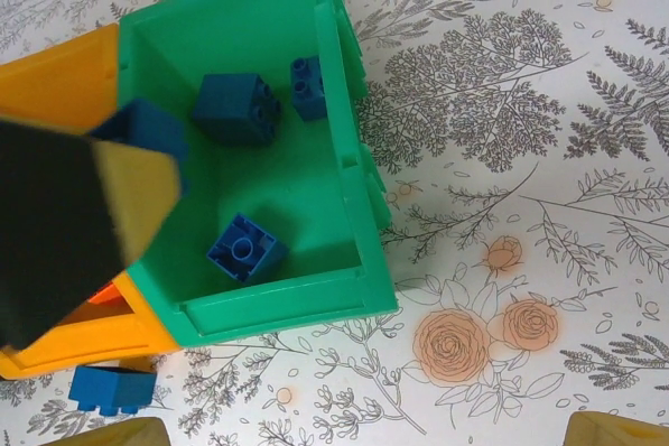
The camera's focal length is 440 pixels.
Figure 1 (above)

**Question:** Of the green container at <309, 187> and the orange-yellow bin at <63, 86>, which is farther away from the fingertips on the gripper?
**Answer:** The orange-yellow bin.

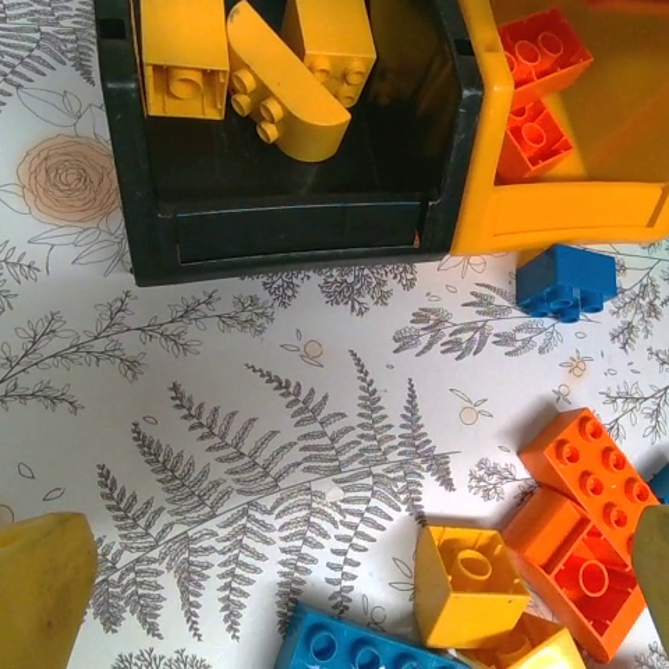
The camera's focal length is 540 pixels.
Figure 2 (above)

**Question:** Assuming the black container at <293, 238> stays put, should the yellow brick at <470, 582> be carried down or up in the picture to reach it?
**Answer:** Up.

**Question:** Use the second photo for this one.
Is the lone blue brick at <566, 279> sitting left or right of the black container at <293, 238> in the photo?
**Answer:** Right.

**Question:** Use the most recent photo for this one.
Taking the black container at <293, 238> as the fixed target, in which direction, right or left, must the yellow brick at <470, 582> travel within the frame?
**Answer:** Left.

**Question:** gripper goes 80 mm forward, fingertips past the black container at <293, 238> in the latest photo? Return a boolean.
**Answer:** False

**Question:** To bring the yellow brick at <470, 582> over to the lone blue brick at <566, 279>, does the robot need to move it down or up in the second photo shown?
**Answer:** Up.

